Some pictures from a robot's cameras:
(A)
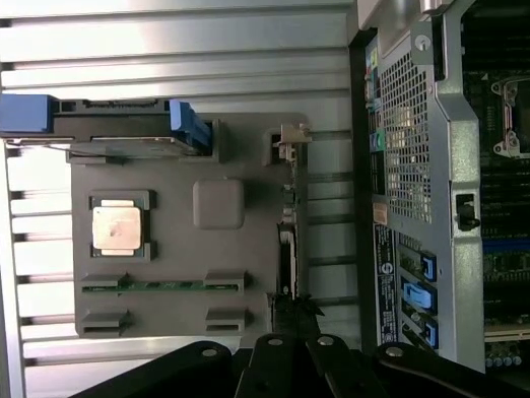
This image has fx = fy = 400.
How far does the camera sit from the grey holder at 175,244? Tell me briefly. 37.6 cm, roughly.
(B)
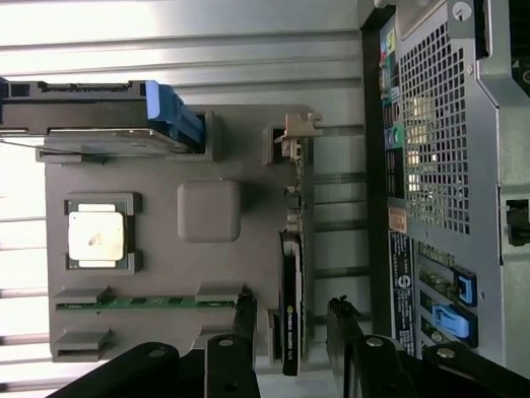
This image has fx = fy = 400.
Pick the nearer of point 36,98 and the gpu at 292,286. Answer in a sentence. The closer one is point 36,98.
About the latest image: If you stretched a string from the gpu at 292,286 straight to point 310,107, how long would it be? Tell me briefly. Estimated: 15.3 cm.
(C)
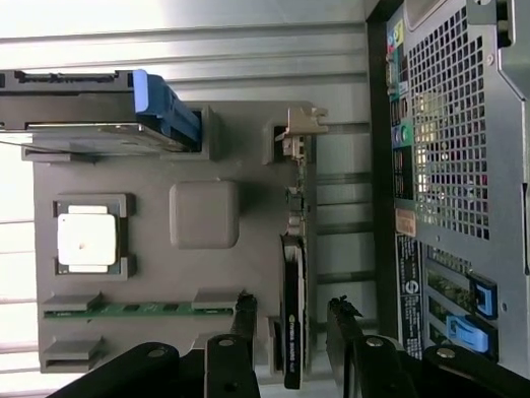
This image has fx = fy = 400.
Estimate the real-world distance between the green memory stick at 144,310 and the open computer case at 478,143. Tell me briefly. ~24.9 cm
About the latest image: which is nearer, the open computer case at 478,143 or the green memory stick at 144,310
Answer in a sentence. The open computer case is closer.
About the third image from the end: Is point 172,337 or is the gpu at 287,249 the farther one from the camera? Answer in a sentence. The more distant is point 172,337.
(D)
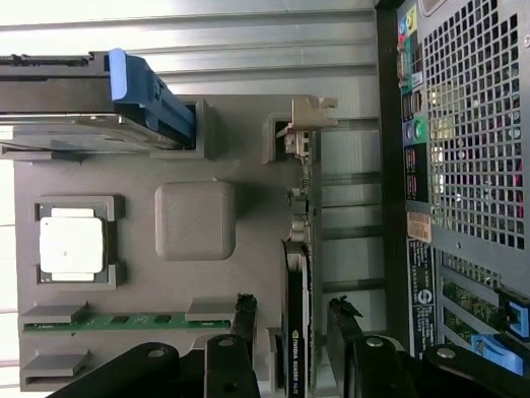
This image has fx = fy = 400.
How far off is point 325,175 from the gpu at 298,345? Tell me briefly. Best guess: 12.7 cm.
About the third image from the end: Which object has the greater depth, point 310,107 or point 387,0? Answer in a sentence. My answer is point 310,107.
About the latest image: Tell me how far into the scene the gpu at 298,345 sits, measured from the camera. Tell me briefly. Roughly 21.7 cm.
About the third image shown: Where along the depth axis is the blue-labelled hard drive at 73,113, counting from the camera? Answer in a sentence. The blue-labelled hard drive at 73,113 sits about 16.0 cm away.
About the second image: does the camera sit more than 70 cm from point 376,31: Nope
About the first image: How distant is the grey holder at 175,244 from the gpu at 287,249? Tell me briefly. Around 12.6 cm, point to point.
